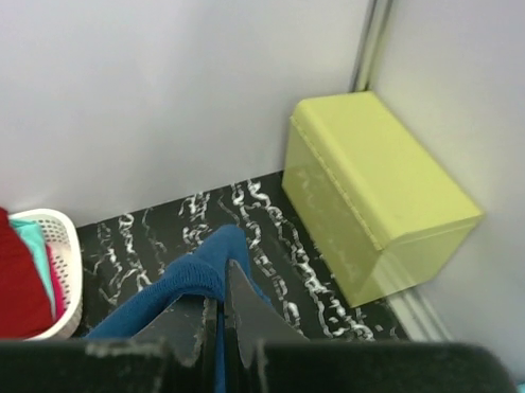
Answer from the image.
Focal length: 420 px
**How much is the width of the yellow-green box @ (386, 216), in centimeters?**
About 23.2 centimeters

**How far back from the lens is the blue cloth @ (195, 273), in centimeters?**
About 12.1 centimeters

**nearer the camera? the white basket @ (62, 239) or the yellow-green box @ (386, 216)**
The yellow-green box

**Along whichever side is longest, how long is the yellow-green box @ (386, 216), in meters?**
About 0.334 meters

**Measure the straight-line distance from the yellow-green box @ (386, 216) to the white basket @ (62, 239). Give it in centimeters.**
About 53.2 centimeters

